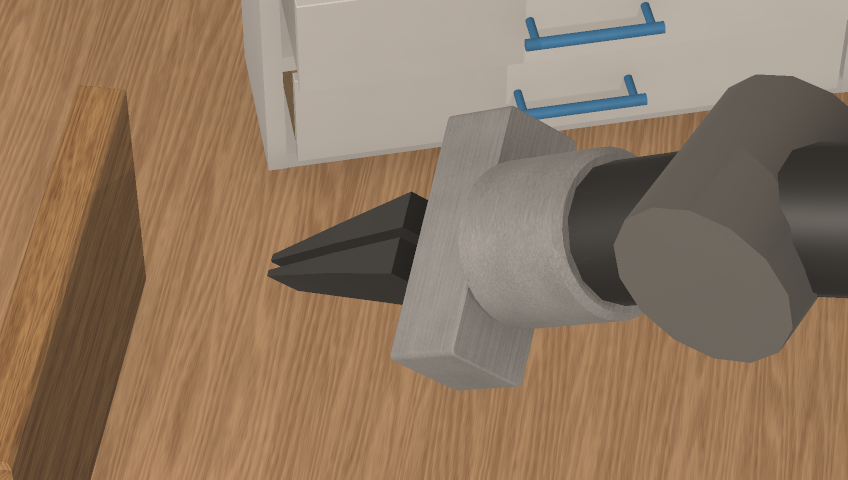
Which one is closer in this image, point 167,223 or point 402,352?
point 402,352

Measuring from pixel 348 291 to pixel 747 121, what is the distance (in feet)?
0.835

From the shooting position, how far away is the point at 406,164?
2.707 m

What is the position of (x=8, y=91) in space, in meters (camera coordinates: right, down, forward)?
(-0.394, -0.141, 2.770)

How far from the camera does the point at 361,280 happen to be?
1.231 m

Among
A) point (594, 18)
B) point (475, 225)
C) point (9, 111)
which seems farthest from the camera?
point (9, 111)

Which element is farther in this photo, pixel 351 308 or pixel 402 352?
pixel 351 308

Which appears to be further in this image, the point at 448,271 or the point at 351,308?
the point at 351,308

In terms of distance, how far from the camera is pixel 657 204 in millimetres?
1049

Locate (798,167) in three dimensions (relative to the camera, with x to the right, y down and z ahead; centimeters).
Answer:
(13.5, -2.6, 104.9)

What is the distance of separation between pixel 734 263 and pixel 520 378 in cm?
15.9

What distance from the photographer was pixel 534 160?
1.155 metres

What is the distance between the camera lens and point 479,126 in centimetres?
119.6

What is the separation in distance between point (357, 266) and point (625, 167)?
155 mm

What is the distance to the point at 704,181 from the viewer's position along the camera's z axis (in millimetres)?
1050

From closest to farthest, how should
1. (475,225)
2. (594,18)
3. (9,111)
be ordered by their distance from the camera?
(475,225)
(594,18)
(9,111)

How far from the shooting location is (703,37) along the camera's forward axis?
2.610 metres

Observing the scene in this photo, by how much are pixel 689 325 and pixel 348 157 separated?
1.640 m

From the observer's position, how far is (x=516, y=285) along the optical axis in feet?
3.739

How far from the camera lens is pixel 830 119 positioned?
1072 millimetres

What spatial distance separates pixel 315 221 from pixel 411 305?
147.8cm

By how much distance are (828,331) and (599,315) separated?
1.472 m

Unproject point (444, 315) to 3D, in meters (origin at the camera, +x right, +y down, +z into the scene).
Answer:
(0.008, 0.030, 1.166)
